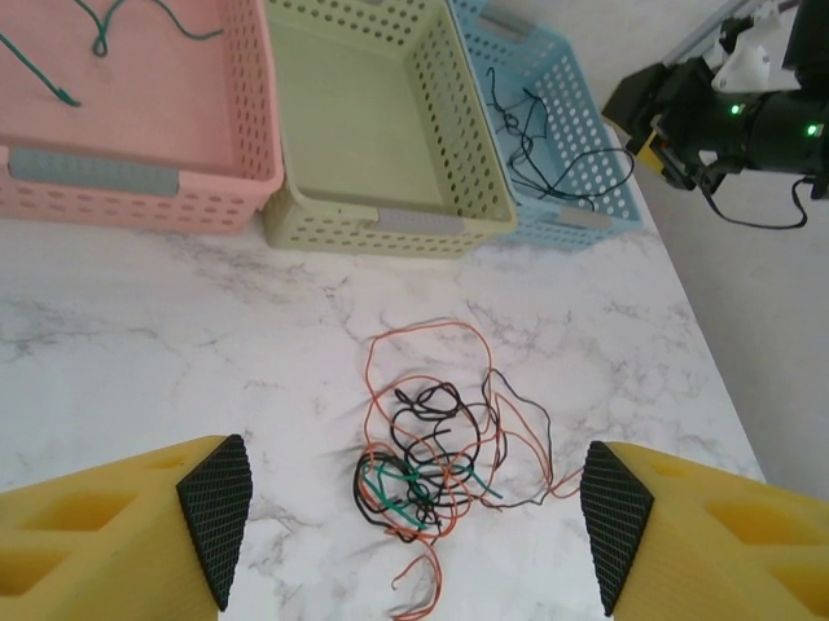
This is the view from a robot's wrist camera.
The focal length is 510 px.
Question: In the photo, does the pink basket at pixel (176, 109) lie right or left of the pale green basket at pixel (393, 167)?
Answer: left

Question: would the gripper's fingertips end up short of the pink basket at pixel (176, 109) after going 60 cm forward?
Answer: no

